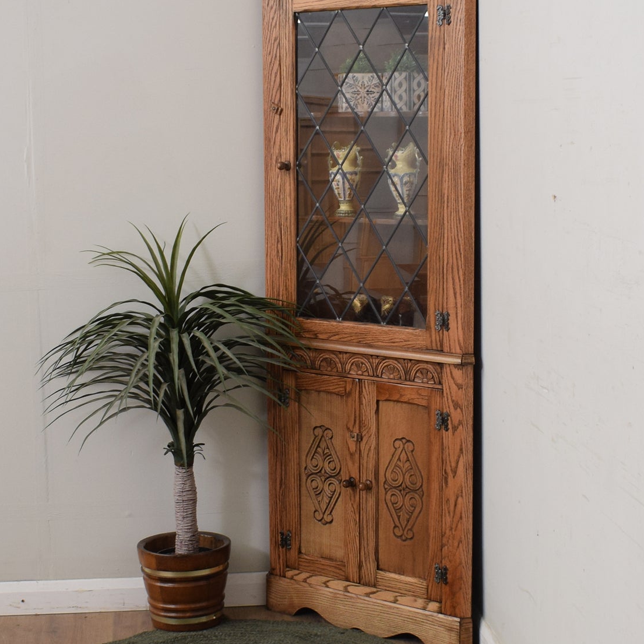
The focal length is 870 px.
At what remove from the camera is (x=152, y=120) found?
10.1 feet

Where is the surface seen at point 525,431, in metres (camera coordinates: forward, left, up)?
(2.36, -0.55, -0.30)

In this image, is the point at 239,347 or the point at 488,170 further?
the point at 239,347

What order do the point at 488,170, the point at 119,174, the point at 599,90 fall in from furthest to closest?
1. the point at 119,174
2. the point at 488,170
3. the point at 599,90

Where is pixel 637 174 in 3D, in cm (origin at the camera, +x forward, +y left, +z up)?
(162, -60, 28)

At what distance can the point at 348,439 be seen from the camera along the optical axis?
2.99 m

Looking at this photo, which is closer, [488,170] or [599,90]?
[599,90]

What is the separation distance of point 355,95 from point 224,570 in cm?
167

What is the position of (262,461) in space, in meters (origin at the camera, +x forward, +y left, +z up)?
(3.25, 0.22, -0.52)

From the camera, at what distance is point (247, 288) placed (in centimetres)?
317

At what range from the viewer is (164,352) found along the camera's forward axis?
9.23ft

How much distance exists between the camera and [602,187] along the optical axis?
1.78m

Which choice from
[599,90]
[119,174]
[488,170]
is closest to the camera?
[599,90]

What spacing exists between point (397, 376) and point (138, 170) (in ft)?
3.85

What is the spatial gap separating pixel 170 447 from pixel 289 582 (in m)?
0.65

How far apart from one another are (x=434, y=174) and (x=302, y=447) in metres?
1.06

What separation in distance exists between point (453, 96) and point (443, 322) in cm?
71

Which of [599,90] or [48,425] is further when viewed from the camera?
[48,425]

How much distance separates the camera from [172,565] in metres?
2.94

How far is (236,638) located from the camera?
9.67 ft

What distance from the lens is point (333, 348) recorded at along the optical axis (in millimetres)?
2963

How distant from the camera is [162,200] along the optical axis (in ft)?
10.2

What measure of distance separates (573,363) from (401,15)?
4.44 feet
